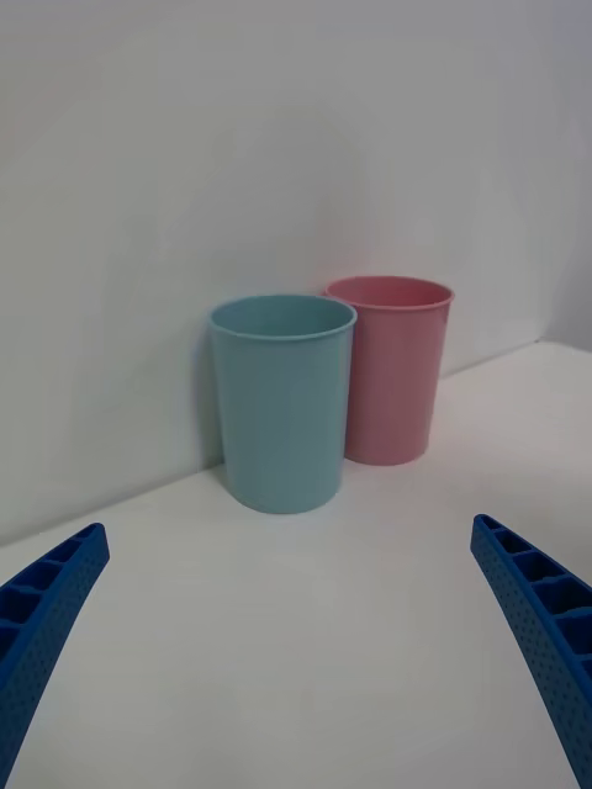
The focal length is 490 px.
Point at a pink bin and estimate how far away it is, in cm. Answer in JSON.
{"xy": [400, 335], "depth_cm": 57.7}
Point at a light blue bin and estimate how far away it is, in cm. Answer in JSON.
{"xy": [283, 382], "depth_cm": 49.7}
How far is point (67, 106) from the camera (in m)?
0.43
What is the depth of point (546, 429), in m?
0.75
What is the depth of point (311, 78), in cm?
55.0
